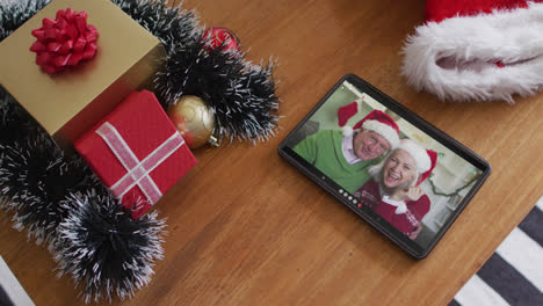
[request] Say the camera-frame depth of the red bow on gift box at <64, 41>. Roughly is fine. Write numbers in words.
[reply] Seven hundred forty-six millimetres.
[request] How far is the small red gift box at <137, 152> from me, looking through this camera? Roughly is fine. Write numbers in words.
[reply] Seven hundred seventy millimetres.
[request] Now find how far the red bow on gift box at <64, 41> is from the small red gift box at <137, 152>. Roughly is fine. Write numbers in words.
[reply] One hundred fifty-three millimetres.
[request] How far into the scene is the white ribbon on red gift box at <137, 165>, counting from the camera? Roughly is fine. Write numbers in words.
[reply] Seven hundred seventy-two millimetres.
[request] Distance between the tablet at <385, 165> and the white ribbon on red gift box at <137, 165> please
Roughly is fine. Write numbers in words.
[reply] Three hundred six millimetres.
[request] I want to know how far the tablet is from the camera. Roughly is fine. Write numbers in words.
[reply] Eight hundred twelve millimetres.
